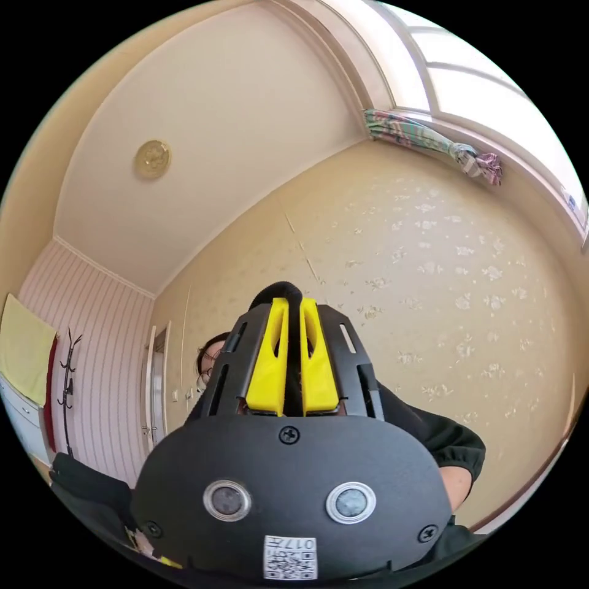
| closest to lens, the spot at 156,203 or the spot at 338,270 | the spot at 338,270 |
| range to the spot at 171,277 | 80.8 in |
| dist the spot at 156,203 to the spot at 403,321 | 91.0 in |
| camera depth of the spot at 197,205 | 58.8 in |
